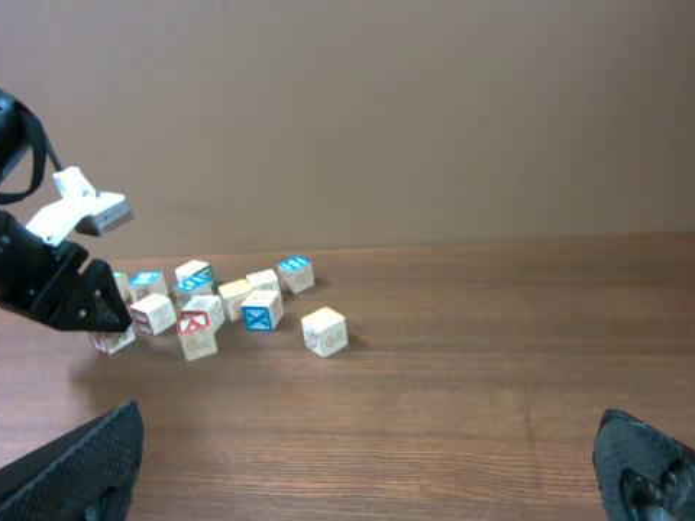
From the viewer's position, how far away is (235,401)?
38.2 cm

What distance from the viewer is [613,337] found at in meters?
0.397

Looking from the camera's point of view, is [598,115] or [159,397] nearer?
[159,397]

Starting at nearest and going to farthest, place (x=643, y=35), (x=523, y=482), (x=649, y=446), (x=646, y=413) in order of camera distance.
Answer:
(x=649, y=446)
(x=523, y=482)
(x=646, y=413)
(x=643, y=35)

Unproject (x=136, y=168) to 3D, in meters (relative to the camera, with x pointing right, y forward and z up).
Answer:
(-0.279, 0.636, 0.122)

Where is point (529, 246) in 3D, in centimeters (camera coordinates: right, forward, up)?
(23.0, 58.2, 1.7)

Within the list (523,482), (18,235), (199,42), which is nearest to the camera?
(523,482)

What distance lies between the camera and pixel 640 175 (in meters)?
0.547

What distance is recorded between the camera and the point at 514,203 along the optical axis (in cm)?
58.5

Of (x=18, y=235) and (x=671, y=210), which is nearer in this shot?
(x=18, y=235)

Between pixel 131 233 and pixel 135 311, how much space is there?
0.236m

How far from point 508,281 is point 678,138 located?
264 mm

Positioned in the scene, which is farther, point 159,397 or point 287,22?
point 287,22

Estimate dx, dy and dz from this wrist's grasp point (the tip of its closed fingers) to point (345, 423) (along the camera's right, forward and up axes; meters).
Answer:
(-0.005, 0.251, -0.085)

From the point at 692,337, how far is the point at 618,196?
23.3 centimetres

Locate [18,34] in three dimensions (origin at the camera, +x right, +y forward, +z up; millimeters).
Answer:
(-394, 575, 272)

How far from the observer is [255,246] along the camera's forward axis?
2.185 feet

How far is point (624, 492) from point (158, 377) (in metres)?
0.410

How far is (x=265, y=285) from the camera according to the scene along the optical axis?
50.4 cm

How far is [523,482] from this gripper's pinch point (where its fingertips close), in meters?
0.237

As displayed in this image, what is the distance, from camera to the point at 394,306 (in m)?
0.487

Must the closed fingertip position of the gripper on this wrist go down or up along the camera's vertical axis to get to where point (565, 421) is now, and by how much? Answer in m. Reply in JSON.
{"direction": "down", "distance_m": 0.079}

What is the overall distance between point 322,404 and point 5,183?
59.6 centimetres

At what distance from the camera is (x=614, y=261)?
52.1cm

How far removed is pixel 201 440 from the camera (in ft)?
1.143

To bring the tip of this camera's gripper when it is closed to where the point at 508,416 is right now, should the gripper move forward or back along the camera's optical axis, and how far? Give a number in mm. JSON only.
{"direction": "forward", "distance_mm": 237}

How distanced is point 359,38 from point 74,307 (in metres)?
0.397
